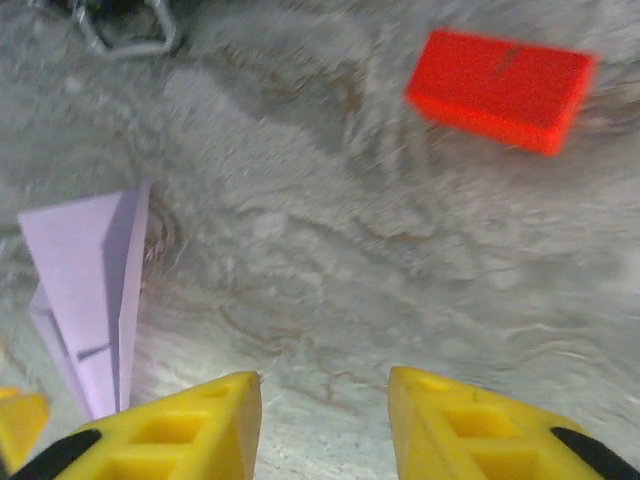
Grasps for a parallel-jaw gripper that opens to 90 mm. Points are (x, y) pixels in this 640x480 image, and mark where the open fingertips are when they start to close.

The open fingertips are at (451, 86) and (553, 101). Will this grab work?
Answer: No

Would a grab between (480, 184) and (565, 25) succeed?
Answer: Yes

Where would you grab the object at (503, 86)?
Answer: [[471, 163], [516, 38]]

